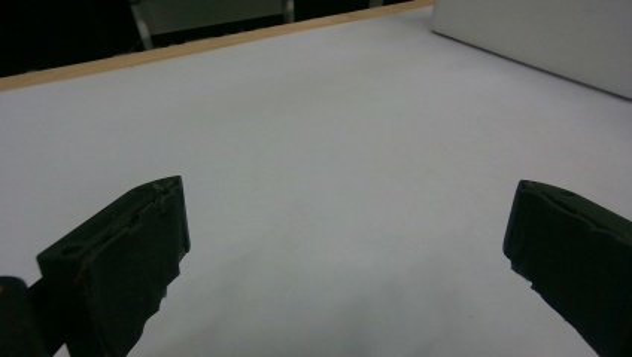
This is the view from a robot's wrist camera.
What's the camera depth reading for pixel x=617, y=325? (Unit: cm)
About 6.4 centimeters

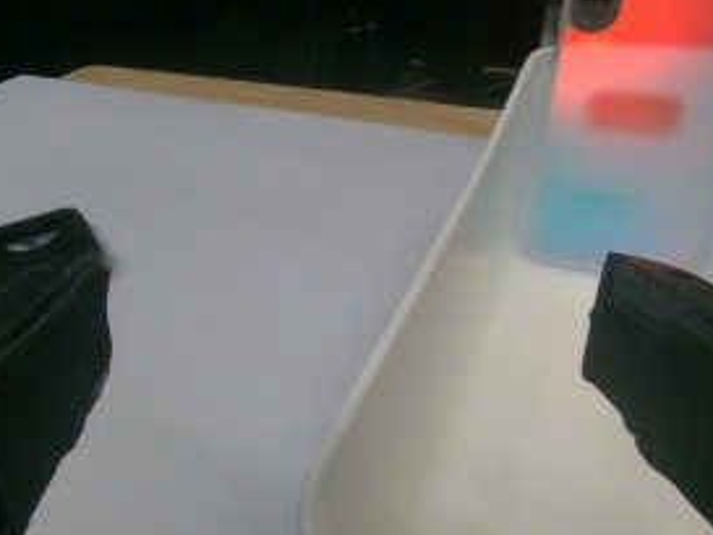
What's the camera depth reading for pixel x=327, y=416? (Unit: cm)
About 23.1 centimeters

